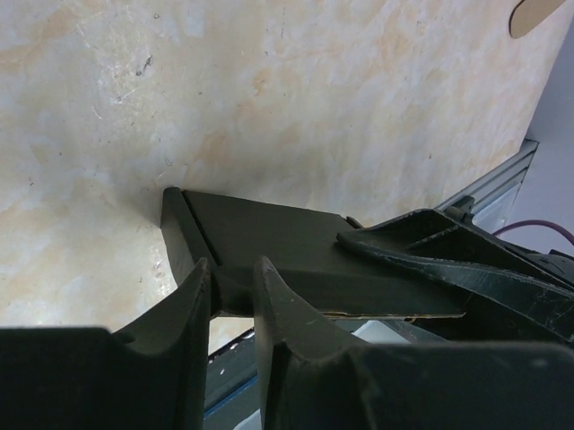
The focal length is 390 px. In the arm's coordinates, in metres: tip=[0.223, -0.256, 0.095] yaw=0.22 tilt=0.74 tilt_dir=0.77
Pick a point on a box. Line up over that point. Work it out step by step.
Box: at (269, 241)
Spot straight below the gripper: (137, 190)
Error right in the picture ≈ 0.043 m
Error up in the picture ≈ -0.020 m
Picture right, in the arm's axes = (cos(yaw), sin(yaw)) = (cos(0.22), sin(0.22)) = (0.976, 0.218)
Picture up, in the arm's axes = (-sin(yaw), cos(yaw)) = (-0.218, 0.976)
Move = error right × picture right + error up × picture up = 0.043 × (0.976, 0.218) + (-0.020) × (-0.218, 0.976) = (0.046, -0.010) m
New position = tip + move = (0.223, -0.256) + (0.046, -0.010) = (0.269, -0.266) m
Distance to move = √(0.046² + (-0.010)²) = 0.047 m
Lined up already (within 0.02 m)? 0.047 ≥ 0.02, so no
